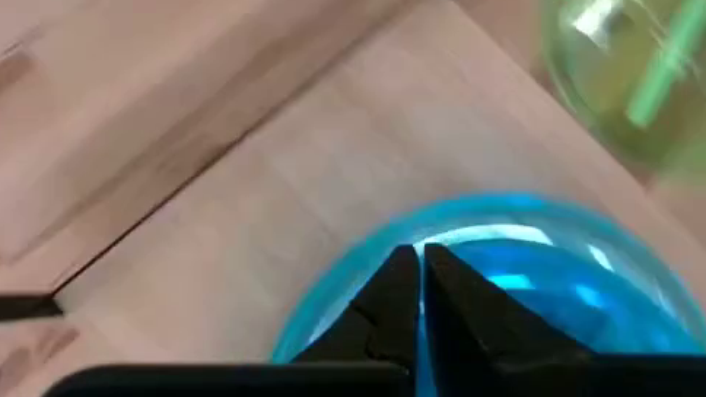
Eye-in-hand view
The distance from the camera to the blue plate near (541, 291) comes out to sixteen centimetres.
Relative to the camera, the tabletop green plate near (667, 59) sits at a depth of twenty-five centimetres.
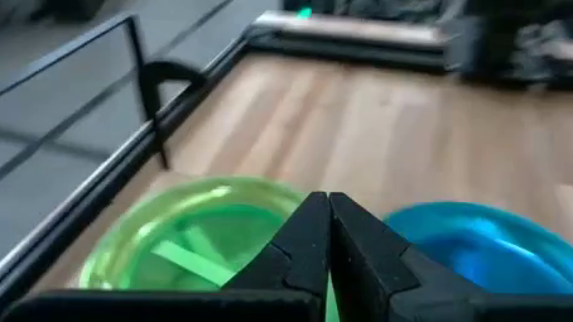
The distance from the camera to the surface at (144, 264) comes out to twenty-seven centimetres.
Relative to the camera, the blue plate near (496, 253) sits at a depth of twenty-seven centimetres.
